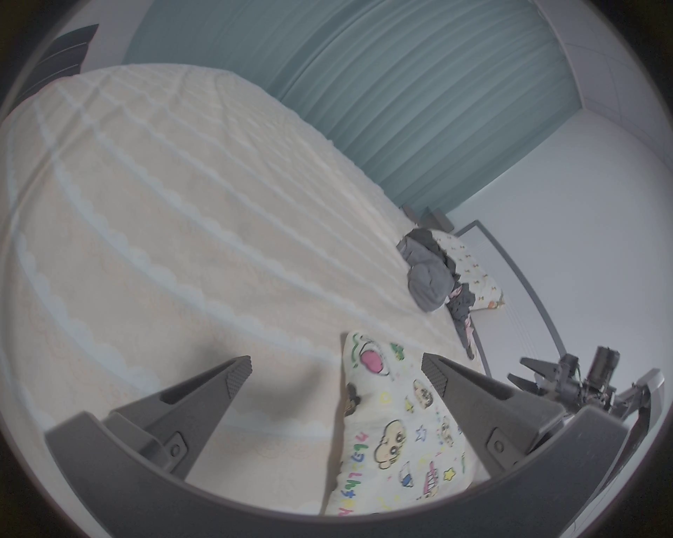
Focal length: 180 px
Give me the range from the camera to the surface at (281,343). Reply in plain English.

Roughly 16.3cm from the viewpoint.

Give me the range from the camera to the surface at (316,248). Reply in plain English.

Roughly 28.4cm from the viewpoint.

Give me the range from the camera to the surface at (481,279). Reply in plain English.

Roughly 91.4cm from the viewpoint.

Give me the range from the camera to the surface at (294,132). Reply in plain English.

Roughly 56.3cm from the viewpoint.

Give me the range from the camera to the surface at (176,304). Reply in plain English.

Roughly 11.3cm from the viewpoint.

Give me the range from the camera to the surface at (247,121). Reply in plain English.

Roughly 36.7cm from the viewpoint.

